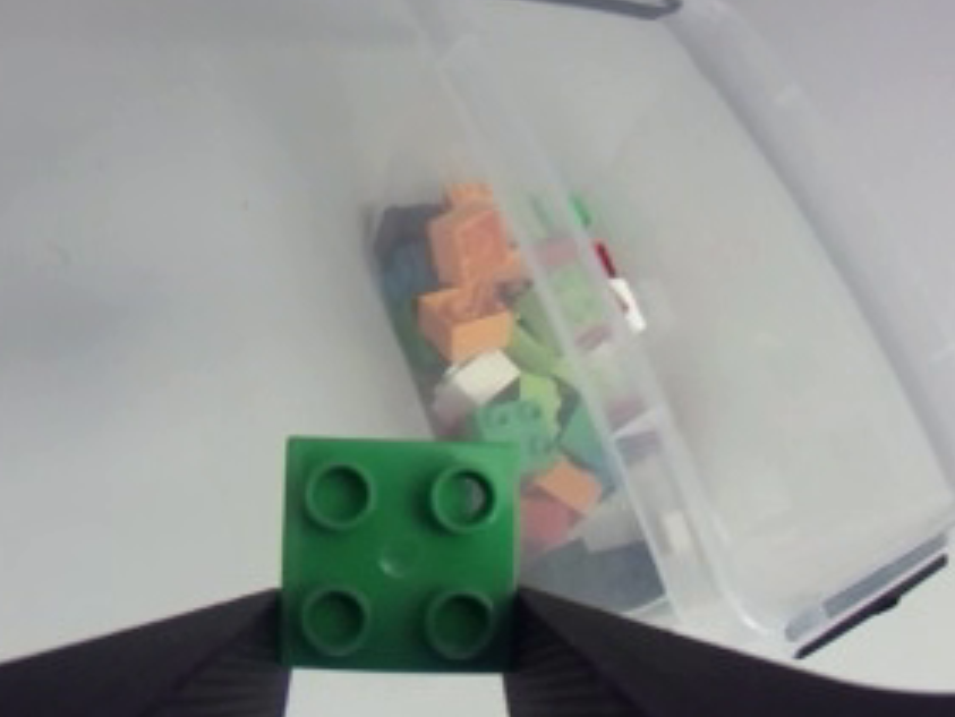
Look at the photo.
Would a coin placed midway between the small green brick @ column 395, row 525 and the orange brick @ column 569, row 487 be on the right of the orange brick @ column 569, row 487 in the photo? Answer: no
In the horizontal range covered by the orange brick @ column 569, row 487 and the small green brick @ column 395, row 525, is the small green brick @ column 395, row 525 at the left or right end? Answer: left
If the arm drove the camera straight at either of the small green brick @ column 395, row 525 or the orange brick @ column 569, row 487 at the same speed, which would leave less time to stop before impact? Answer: the small green brick
